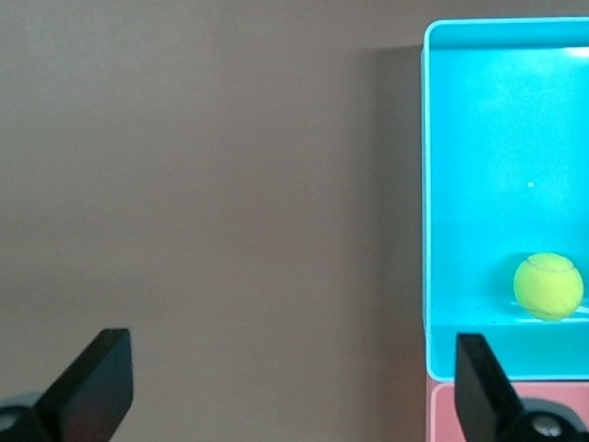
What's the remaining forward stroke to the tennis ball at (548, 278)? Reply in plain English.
Counting only the direction the gripper points, the tennis ball at (548, 278) is ahead of the jaw tips by 0.354 m.
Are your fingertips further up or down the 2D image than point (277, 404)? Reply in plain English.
In the 2D image, the fingertips appear further up.
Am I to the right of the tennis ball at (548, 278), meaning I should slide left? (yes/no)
no
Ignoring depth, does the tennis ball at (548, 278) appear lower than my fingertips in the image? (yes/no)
No.
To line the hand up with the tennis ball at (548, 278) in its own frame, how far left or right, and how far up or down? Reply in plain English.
To center the tennis ball at (548, 278) on the tool axis, the gripper moves 0.220 m right and 0.111 m down.
